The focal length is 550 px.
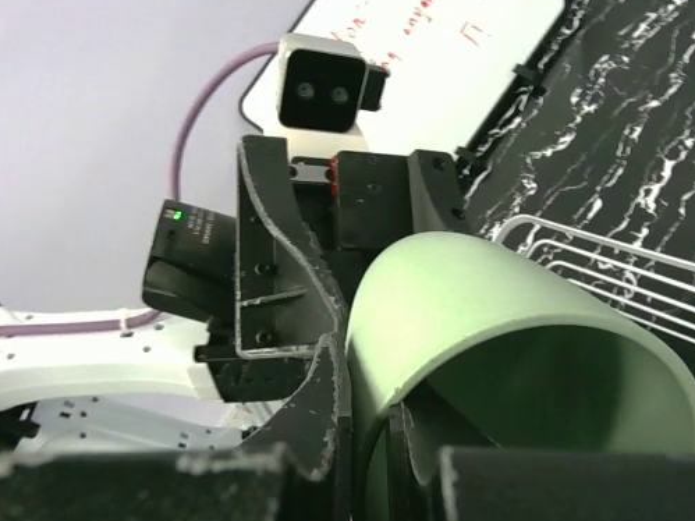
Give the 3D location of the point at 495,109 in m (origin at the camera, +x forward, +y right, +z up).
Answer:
(0.773, 0.211, 0.215)

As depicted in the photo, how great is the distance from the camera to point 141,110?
0.720 m

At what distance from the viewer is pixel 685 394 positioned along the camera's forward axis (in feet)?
0.343

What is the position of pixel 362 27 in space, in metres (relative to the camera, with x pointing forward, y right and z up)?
(0.767, 0.022, 0.323)

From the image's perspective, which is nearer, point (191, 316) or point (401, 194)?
point (401, 194)

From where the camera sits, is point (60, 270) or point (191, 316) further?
point (60, 270)

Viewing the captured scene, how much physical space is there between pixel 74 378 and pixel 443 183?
0.297 meters

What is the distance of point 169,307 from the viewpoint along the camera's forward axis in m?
0.345

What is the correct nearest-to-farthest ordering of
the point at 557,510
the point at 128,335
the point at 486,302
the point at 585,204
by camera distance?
the point at 557,510, the point at 486,302, the point at 128,335, the point at 585,204

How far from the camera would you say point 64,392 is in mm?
402

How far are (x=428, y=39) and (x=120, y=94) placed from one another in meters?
0.415

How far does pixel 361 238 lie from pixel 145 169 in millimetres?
558

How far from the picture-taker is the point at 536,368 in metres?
0.154

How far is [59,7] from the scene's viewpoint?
660mm

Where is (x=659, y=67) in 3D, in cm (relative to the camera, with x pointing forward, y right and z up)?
(61.0, 35.9, 22.3)

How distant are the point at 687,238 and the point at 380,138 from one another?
417mm

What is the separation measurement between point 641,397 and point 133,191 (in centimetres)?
72.3

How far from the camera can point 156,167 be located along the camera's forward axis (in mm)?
744

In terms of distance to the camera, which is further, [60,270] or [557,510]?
[60,270]

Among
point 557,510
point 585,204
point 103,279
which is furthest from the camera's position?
point 103,279

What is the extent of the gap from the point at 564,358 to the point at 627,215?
46.3 cm

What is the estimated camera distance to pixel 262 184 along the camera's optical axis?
0.235 m

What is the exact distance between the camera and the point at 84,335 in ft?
1.318
